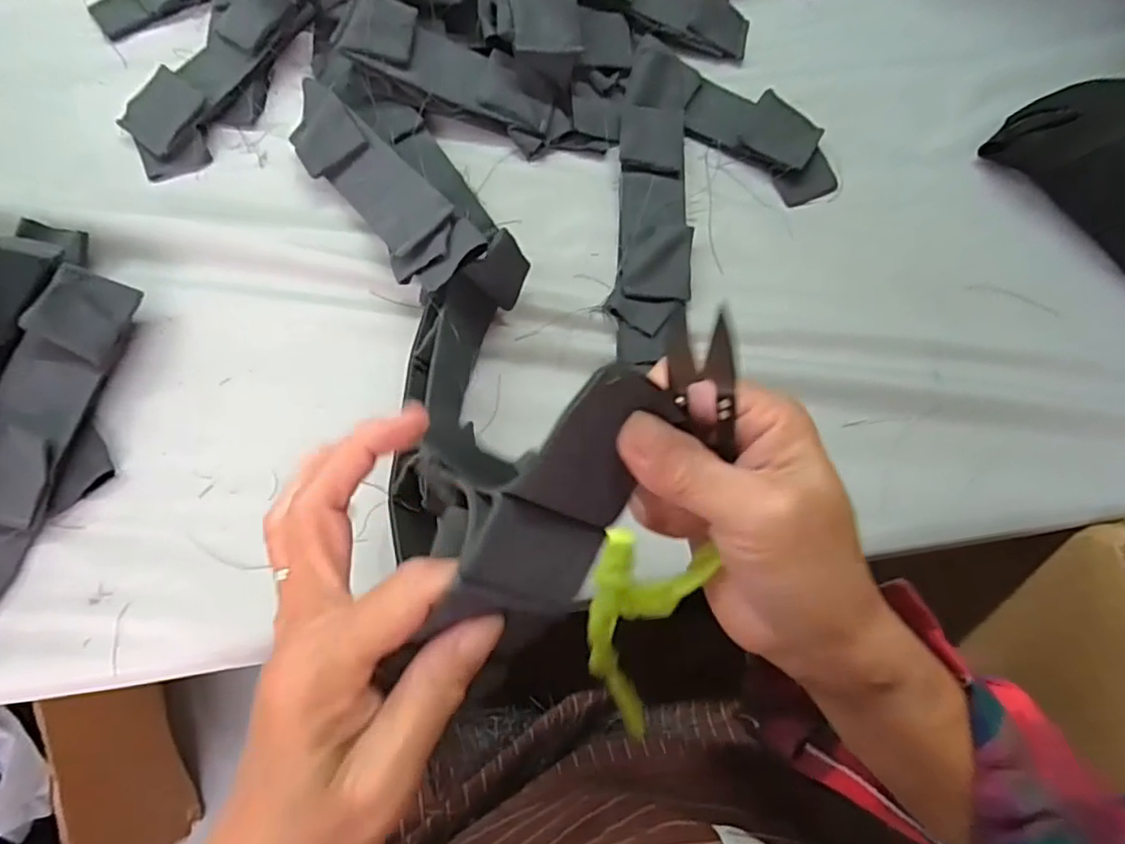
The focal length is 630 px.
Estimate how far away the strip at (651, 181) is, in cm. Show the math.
Edge pixels: (668, 52), (642, 364)
True size ≈ 21.6 cm
Size in the image = sqrt((668 - 642)^2 + (364 - 52)^2) = 313 px
Distance from the camera = focal length * true size / size in the image = 630 * 21.6 / 313 = 43.5 cm
